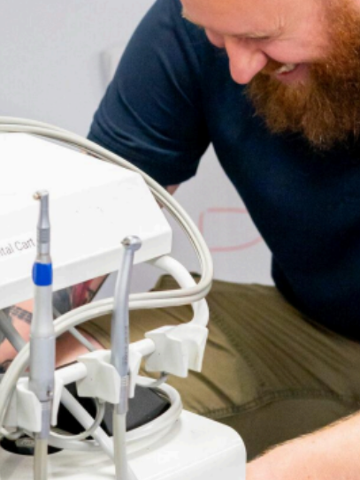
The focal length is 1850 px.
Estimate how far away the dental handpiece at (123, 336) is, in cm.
127.0
